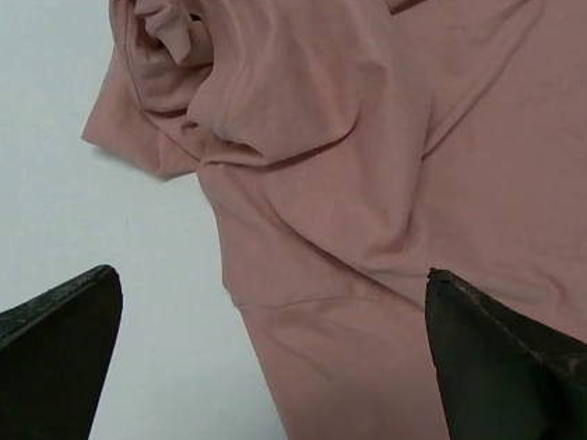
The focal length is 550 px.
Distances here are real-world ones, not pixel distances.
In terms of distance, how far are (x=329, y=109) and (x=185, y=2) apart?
0.105 m

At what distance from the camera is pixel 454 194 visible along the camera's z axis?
0.348 meters

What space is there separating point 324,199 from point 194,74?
0.388 ft

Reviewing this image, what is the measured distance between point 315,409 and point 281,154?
0.543 feet

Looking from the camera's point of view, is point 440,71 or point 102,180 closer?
point 440,71

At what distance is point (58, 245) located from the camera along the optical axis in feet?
1.320

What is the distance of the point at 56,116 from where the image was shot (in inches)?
16.19

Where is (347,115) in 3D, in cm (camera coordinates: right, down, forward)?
(3.3, -6.3, 33.3)

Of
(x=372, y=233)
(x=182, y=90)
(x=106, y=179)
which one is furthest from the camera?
(x=106, y=179)

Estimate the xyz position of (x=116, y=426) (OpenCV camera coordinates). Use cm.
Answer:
(-12.4, 14.5, 38.2)

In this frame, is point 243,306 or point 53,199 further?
point 53,199

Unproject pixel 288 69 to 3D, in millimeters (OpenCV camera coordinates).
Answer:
(-3, -88, 319)

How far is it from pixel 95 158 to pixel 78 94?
0.171ft

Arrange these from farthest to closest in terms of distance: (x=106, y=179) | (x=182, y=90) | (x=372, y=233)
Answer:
(x=106, y=179) > (x=182, y=90) > (x=372, y=233)

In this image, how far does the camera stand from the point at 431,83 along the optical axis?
0.355 metres

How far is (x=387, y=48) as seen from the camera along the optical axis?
30.7cm

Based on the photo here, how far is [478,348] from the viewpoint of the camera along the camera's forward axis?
10.6cm

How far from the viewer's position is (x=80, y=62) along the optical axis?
41.1 cm

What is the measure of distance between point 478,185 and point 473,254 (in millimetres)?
45

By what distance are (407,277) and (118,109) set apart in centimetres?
22.2

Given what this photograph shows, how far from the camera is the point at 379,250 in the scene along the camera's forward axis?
331 mm

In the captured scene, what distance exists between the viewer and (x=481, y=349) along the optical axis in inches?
4.09
